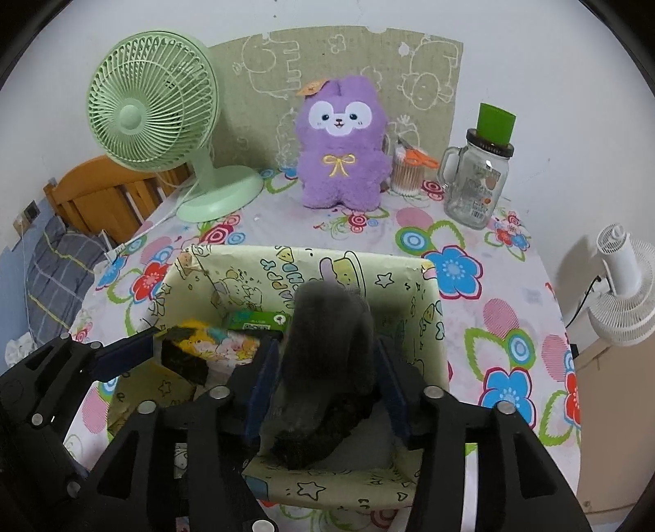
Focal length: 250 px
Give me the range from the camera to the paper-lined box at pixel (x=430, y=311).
0.145 metres

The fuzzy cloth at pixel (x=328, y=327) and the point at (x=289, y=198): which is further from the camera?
the point at (x=289, y=198)

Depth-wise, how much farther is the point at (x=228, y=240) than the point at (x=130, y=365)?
0.232 metres

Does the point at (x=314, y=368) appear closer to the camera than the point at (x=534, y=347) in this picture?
yes

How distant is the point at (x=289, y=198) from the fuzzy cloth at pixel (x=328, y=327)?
0.312 metres

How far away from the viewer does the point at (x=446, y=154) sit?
0.319 metres

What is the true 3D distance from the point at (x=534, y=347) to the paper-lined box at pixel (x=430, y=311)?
0.197 metres

